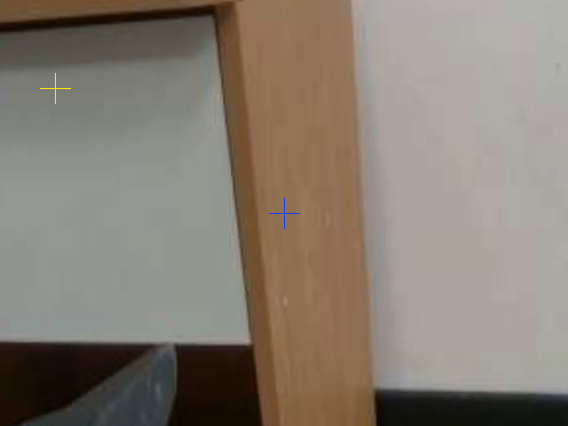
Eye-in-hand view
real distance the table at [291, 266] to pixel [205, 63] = 124 mm
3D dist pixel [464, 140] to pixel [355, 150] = 135 mm
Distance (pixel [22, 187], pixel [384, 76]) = 409 mm
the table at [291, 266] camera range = 436 mm
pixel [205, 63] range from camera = 364 mm
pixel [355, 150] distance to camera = 670 mm
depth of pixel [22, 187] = 428 mm
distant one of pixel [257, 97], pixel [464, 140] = pixel [464, 140]
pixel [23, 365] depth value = 760 mm
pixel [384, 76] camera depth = 711 mm
